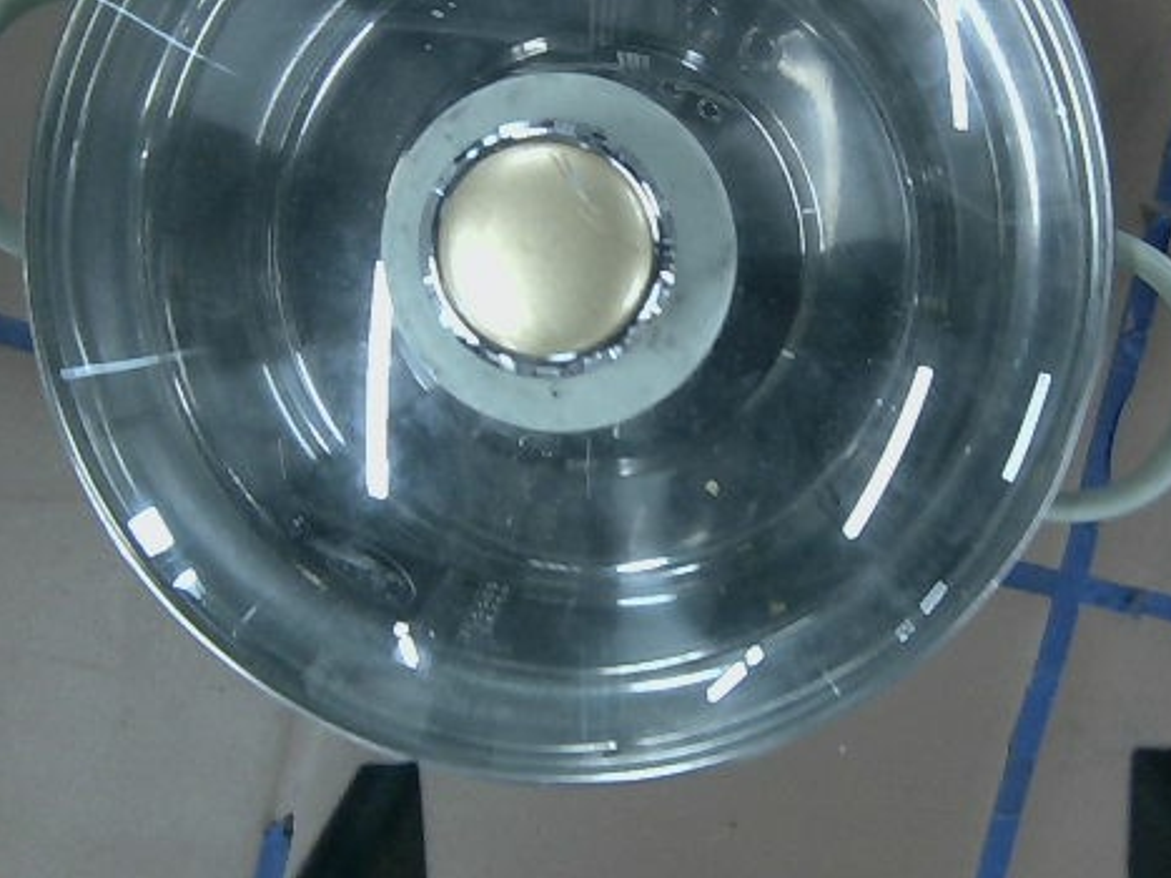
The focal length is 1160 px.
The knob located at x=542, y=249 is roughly 7.0 cm across.
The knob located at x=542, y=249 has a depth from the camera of 20.1 cm.
